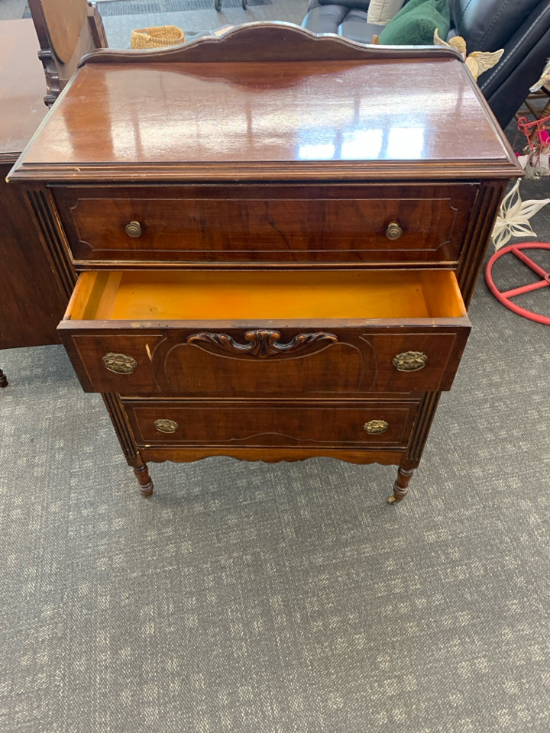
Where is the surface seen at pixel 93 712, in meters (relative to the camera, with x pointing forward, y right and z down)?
(1.05, -0.37, 0.71)

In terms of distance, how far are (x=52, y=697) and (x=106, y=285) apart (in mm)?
862

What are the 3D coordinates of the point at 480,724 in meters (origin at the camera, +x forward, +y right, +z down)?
(1.04, 0.41, 0.72)

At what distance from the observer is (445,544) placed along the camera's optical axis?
4.18 ft

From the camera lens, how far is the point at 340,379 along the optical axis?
3.10ft

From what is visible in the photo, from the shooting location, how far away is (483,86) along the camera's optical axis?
5.32 feet

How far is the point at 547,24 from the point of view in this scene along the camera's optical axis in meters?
1.46

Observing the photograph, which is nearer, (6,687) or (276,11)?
(6,687)

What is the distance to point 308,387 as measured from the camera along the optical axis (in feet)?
3.16

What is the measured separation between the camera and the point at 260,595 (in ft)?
3.95

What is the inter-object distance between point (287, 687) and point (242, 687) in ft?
0.31

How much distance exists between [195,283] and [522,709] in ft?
3.61

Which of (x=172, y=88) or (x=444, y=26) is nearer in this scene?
(x=172, y=88)

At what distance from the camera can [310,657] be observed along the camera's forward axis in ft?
3.66

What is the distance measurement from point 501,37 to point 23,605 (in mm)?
2063

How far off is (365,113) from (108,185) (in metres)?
0.45

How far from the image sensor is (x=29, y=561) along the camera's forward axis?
1260mm

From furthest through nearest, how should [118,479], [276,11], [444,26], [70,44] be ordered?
[276,11] → [444,26] → [118,479] → [70,44]

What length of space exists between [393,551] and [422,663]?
0.80 ft

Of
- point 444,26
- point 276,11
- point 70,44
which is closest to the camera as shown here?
point 70,44

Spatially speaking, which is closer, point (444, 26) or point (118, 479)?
point (118, 479)

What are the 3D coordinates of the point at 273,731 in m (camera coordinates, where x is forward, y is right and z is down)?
(1.03, 0.00, 0.73)

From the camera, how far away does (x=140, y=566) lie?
125cm
